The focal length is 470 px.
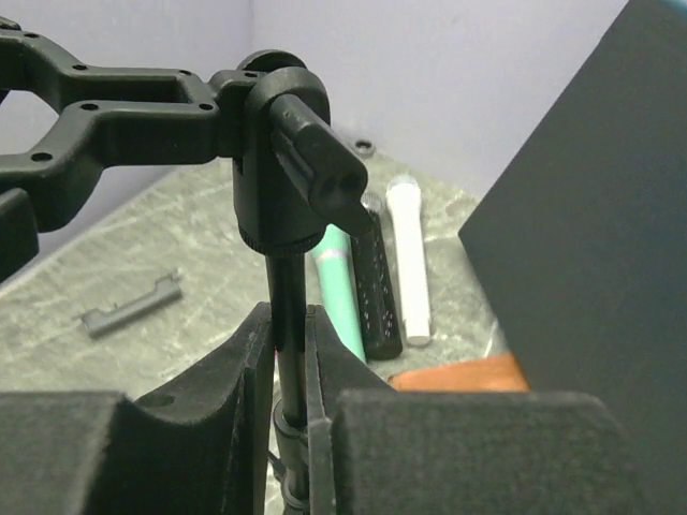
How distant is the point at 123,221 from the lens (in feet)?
1.901

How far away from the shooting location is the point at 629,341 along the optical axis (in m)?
0.369

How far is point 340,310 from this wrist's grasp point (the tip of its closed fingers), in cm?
34.1

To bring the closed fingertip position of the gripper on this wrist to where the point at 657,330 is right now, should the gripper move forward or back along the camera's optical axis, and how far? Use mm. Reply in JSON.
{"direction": "forward", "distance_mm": 203}

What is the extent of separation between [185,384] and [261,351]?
26 millimetres

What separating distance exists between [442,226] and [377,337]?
0.722 ft

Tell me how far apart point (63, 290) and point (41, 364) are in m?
0.093

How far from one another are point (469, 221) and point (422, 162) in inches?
6.44

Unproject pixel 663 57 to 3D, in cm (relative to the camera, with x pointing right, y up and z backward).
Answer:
(23.8, 15.0, -36.3)

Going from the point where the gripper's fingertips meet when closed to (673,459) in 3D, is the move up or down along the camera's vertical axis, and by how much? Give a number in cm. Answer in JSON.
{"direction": "down", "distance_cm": 12.0}

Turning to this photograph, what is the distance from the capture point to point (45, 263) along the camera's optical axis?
0.526 meters

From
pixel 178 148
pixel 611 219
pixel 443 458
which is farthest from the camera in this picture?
pixel 611 219

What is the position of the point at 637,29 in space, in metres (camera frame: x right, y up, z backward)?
(0.232, 0.181, -0.384)

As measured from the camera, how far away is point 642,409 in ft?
1.168

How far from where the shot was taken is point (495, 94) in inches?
22.62

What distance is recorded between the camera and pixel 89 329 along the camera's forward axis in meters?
0.465

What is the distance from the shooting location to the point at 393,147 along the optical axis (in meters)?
0.701

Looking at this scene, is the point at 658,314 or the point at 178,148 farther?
the point at 658,314

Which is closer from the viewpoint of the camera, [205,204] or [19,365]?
[19,365]

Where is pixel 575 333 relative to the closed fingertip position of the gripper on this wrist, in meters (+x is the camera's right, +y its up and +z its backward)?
(0.216, -0.047, -0.266)

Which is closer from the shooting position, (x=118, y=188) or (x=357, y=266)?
(x=357, y=266)

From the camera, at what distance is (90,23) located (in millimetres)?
480

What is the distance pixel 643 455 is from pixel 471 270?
267 millimetres

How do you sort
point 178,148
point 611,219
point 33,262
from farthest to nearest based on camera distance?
1. point 33,262
2. point 611,219
3. point 178,148

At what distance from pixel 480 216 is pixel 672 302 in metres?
0.227

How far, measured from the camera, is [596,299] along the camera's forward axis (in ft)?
1.310

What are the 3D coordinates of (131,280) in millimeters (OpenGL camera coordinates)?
(-245, -27, -520)
